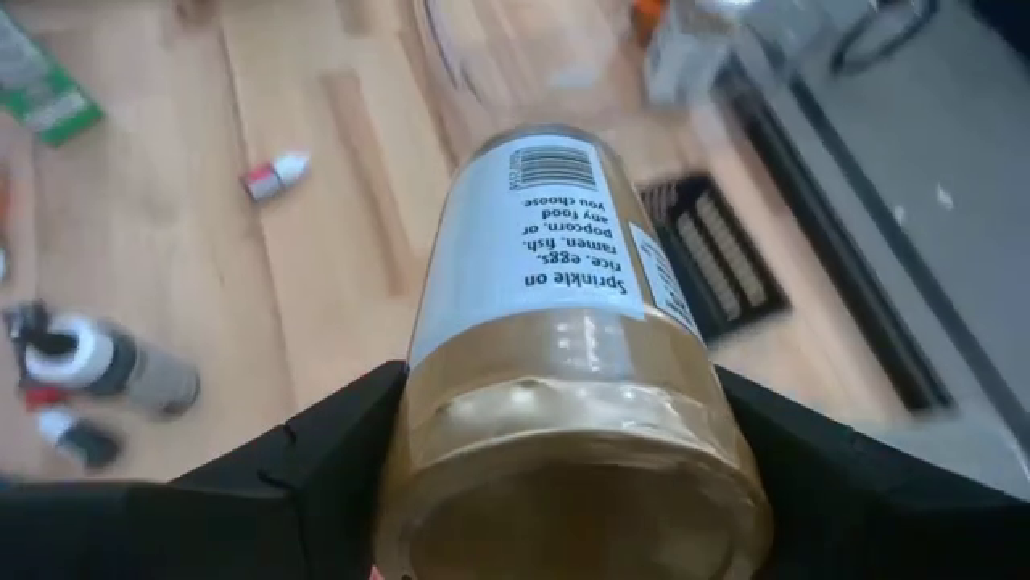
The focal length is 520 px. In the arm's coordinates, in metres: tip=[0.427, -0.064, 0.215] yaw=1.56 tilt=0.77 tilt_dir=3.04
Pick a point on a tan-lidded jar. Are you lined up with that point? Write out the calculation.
Tan-lidded jar: at (570, 474)
Going straight down, the gripper lands at: (562, 381)
Error right in the picture ≈ -0.007 m
Error up in the picture ≈ -0.021 m
Picture right, in the arm's axes = (cos(yaw), sin(yaw)) = (cos(1.56), sin(1.56)) = (0.011, 1.000)
Picture up, in the arm's axes = (-sin(yaw), cos(yaw)) = (-1.000, 0.011)
Move = error right × picture right + error up × picture up = -0.007 × (0.011, 1.000) + (-0.021) × (-1.000, 0.011) = (0.021, -0.007) m
New position = tip + move = (0.427, -0.064) + (0.021, -0.007) = (0.448, -0.071) m
Distance to move = √(0.021² + (-0.007)²) = 0.022 m
Lined up (within 0.02 m)? 0.022 ≥ 0.02, so no
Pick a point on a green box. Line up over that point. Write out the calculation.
Green box: at (44, 97)
Going straight down, the gripper lands at: (562, 381)
Error right in the picture ≈ -0.301 m
Error up in the picture ≈ 0.225 m
Picture right, in the arm's axes = (cos(yaw), sin(yaw)) = (cos(1.56), sin(1.56)) = (0.011, 1.000)
Picture up, in the arm's axes = (-sin(yaw), cos(yaw)) = (-1.000, 0.011)
Move = error right × picture right + error up × picture up = -0.301 × (0.011, 1.000) + 0.225 × (-1.000, 0.011) = (-0.228, -0.299) m
New position = tip + move = (0.427, -0.064) + (-0.228, -0.299) = (0.199, -0.363) m
Distance to move = √((-0.228)² + (-0.299)²) = 0.376 m
Lined up to begin with (within 0.02 m)? 0.376 ≥ 0.02, so no
